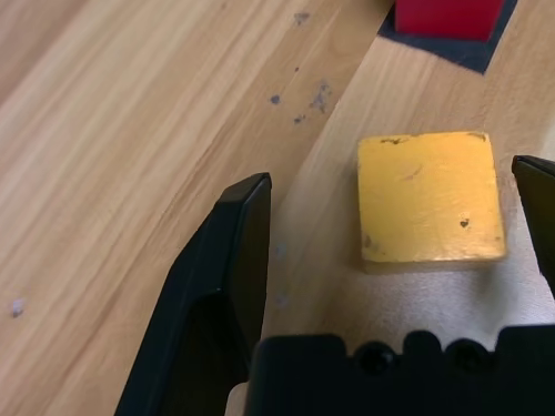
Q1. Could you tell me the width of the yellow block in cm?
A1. Around 4.0 cm

